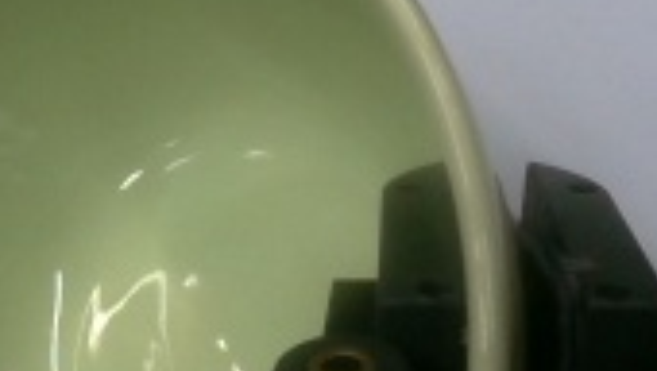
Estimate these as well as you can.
I'd like to know the distance between the bowl @ <32, 256> and point <500, 291>. Answer in centimeters. No need to be exact. Leave out the unit. 13
Is the bowl @ <32, 256> nearer the camera than point <531, 326>, or is it the reverse? point <531, 326>
Camera-to-point <63, 322> range? Answer in centimeters. No need to be exact. Leave out the unit. 18
Point <183, 318> — depth? Answer in centimeters. No need to be exact. Leave out the unit. 18
From the camera, how far is point <465, 48>? Answer in centimeters. No need to be exact. Leave out the unit. 28
Of point <542, 13> and point <500, 291>, which one is farther from the camera? point <542, 13>
